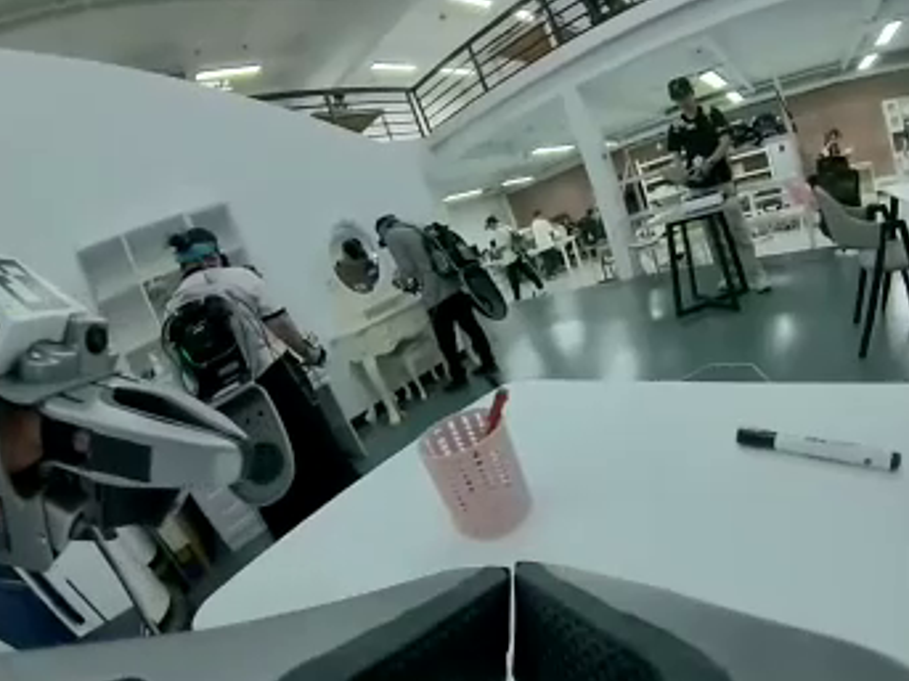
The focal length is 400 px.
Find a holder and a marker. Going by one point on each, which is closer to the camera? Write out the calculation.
Holder: pixel (475, 472), depth ≈ 35.6 cm
Marker: pixel (820, 451), depth ≈ 30.5 cm
Depths: 30.5 < 35.6
Closer to the camera: marker
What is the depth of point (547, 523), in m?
0.37
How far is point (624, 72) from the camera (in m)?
3.79
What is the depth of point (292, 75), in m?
5.45
